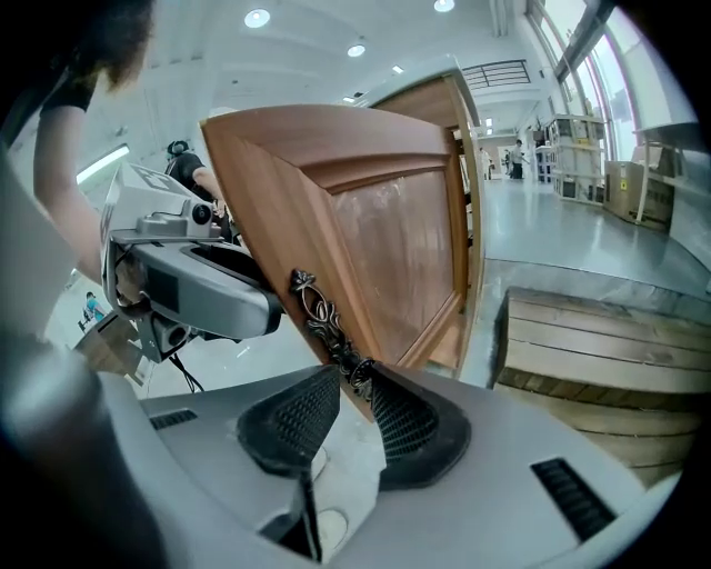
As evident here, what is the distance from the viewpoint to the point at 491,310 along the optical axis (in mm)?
618

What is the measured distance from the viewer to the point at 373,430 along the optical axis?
18.72 inches

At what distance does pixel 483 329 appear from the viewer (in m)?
0.62

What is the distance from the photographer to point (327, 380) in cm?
8.8

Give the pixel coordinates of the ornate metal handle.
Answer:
(328, 322)

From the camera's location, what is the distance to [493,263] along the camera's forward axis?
51.9 centimetres

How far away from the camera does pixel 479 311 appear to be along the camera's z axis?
0.67 meters

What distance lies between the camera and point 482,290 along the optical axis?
0.60 meters
